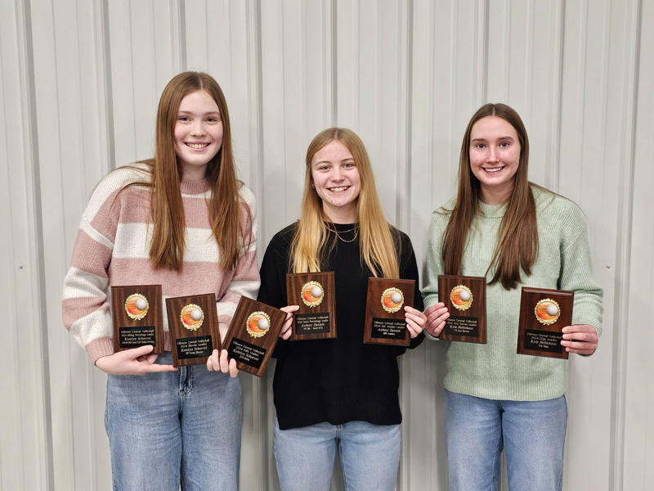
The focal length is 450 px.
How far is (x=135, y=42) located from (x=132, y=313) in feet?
4.21

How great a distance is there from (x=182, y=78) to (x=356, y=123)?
81 cm

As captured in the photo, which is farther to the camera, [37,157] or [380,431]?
[37,157]

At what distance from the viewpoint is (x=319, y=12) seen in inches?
81.7

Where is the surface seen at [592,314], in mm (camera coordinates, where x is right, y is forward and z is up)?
(1017, 1735, -265)

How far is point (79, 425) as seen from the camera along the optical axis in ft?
7.04

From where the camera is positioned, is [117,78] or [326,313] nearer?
[326,313]

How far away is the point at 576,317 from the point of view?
177 centimetres

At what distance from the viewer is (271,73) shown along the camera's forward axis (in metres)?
2.08

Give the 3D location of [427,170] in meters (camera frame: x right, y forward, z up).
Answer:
(0.48, 2.15, 0.36)

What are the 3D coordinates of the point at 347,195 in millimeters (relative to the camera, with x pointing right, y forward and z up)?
(80, 1743, 194)

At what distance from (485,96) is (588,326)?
1118 mm

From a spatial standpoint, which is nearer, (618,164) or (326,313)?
(326,313)

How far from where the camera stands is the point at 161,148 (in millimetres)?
1639

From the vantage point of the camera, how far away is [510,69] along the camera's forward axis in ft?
6.93

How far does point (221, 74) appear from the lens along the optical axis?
2076mm

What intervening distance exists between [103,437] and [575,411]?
2.29 m

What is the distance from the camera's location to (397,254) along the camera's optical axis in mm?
1821

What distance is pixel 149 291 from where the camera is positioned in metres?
1.52

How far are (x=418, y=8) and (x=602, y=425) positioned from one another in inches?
86.2

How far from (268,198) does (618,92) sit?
5.63 ft
